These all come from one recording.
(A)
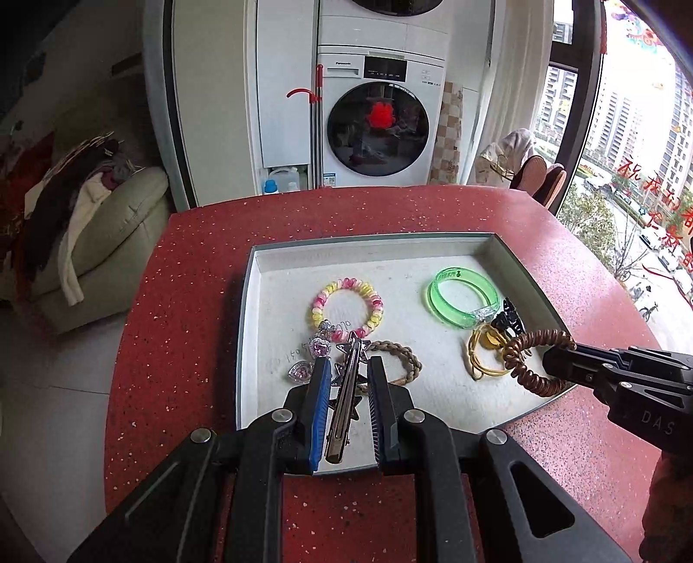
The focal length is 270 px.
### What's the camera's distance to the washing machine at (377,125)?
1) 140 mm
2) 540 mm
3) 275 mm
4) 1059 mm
4) 1059 mm

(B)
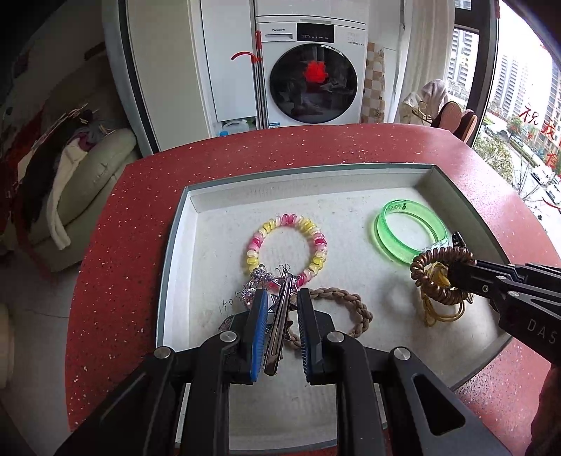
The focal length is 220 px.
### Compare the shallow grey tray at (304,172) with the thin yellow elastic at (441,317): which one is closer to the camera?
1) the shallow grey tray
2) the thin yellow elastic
2) the thin yellow elastic

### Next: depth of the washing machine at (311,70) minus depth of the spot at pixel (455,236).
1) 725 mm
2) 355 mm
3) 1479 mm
1) 725 mm

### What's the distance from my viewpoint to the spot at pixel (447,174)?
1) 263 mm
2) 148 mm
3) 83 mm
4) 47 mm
1) 263 mm

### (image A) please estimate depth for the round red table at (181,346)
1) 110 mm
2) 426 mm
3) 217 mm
3) 217 mm

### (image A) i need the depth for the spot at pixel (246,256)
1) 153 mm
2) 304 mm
2) 304 mm

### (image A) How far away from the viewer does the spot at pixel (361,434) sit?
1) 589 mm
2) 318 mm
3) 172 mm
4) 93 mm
3) 172 mm

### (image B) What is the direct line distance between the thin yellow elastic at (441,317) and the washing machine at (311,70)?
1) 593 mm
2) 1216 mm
2) 1216 mm

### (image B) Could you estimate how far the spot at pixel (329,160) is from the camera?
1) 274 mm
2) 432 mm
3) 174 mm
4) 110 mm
1) 274 mm

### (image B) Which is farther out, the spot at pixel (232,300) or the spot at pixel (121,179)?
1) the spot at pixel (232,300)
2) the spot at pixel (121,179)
2) the spot at pixel (121,179)

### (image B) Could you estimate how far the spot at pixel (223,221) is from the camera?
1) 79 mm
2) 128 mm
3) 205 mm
3) 205 mm

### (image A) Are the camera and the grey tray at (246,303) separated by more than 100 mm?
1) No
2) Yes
2) Yes

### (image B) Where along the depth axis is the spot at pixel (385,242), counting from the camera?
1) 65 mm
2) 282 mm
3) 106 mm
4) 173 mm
4) 173 mm

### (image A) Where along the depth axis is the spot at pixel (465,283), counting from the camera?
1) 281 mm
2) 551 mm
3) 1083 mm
1) 281 mm

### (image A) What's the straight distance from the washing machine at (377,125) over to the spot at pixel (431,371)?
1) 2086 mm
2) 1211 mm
2) 1211 mm

